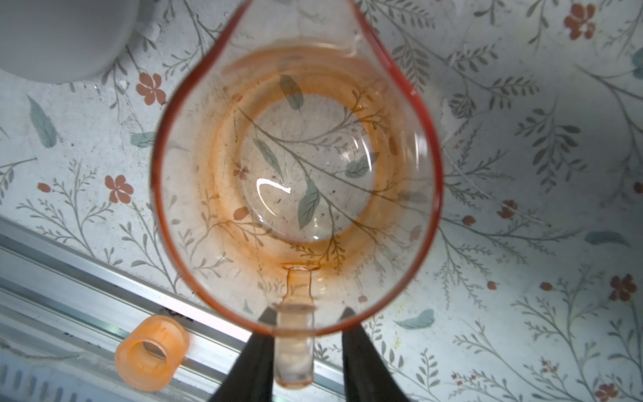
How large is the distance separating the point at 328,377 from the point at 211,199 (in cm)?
14.8

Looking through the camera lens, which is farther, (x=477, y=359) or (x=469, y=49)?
(x=477, y=359)

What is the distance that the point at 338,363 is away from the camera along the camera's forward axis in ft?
0.542

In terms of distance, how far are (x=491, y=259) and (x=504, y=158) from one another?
2.46 inches

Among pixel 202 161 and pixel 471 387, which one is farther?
pixel 471 387

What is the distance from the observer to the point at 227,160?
142mm

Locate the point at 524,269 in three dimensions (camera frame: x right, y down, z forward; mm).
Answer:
(143, 46, 151)

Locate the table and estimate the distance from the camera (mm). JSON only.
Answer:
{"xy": [521, 244], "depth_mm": 148}

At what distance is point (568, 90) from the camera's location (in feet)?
0.435

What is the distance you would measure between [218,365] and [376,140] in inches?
7.37

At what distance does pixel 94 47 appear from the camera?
4.45 inches

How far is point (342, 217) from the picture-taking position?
0.147 metres

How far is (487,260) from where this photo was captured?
0.493 feet

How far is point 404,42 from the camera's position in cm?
13.0

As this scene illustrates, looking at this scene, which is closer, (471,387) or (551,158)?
(551,158)

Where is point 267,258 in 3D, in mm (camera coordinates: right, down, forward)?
(-29, 39, 152)

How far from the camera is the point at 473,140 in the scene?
0.138m

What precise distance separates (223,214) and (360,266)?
3.75 inches
